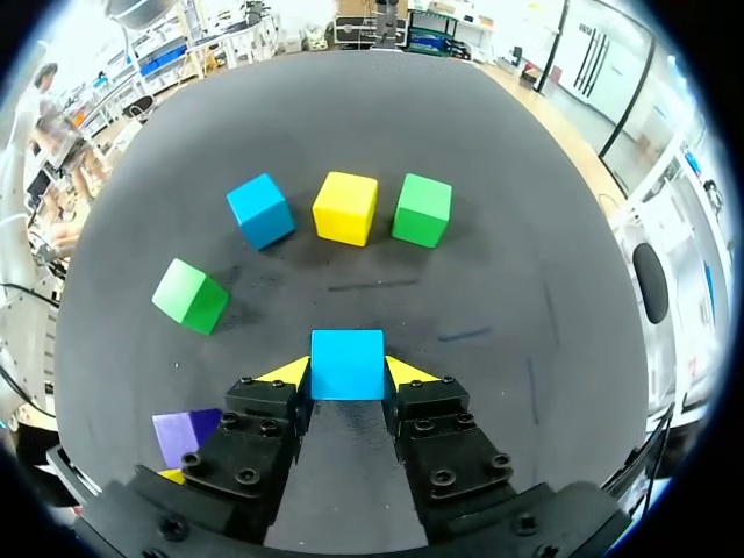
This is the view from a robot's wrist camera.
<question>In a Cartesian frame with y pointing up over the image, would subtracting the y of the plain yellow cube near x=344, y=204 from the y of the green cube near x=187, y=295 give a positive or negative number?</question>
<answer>Negative</answer>
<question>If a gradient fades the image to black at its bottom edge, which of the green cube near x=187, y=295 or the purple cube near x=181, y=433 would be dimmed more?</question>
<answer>The purple cube</answer>
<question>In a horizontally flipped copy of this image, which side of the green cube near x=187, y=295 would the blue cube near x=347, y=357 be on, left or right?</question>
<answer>Left</answer>
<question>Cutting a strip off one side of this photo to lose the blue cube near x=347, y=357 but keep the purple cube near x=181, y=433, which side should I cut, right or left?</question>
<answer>Right</answer>
